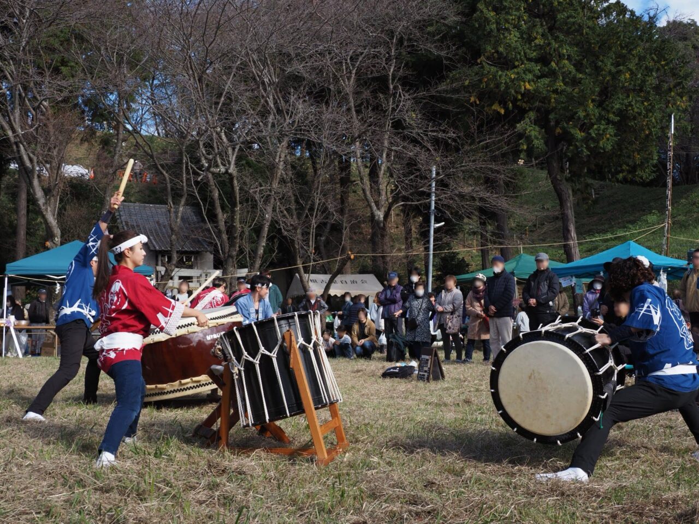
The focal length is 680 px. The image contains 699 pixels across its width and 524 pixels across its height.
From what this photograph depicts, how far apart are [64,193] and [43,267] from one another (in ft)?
49.8

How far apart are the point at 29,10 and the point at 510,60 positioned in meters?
12.4

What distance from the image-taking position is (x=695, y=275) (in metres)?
8.16

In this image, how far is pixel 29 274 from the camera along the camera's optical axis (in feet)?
51.1

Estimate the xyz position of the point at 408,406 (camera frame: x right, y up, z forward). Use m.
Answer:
(0.58, -1.43, 6.74)

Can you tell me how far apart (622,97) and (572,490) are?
17.8m

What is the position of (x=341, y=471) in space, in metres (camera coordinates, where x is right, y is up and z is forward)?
(-0.05, -1.28, 4.16)

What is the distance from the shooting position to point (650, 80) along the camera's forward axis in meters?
19.5

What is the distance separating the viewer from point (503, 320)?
34.6 feet

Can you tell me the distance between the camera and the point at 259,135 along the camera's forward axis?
16.5 metres

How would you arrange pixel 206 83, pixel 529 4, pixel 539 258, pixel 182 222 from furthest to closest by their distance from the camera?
pixel 182 222 → pixel 529 4 → pixel 206 83 → pixel 539 258

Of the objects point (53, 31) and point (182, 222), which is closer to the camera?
point (53, 31)

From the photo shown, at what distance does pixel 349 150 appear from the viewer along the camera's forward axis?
17.9m

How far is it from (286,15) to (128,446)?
13033 mm

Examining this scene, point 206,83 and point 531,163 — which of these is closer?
point 206,83

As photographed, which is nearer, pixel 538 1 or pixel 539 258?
pixel 539 258

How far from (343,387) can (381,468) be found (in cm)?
417

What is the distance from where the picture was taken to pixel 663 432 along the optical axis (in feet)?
17.5

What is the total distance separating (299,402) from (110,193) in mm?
19507

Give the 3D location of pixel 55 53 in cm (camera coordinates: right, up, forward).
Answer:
(-821, 583, 1909)

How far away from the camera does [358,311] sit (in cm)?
1382

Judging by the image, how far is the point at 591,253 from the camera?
97.3ft

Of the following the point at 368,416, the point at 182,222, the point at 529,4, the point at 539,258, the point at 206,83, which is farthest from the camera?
the point at 182,222
